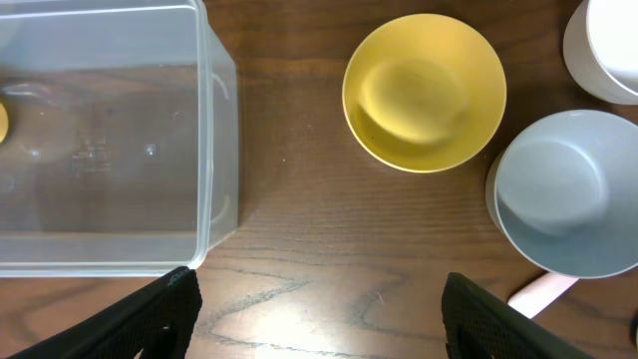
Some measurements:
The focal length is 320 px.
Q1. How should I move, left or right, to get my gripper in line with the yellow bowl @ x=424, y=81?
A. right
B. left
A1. A. right

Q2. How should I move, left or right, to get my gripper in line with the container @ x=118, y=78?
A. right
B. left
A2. B. left

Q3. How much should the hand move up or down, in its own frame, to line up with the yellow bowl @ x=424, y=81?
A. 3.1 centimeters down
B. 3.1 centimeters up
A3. B. 3.1 centimeters up

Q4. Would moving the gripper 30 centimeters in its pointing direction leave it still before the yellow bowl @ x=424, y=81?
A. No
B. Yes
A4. A. No

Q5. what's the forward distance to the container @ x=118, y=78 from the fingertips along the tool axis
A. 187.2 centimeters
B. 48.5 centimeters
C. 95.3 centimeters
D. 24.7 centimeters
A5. D. 24.7 centimeters

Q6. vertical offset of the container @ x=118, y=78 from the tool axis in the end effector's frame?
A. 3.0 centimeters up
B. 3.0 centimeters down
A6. A. 3.0 centimeters up

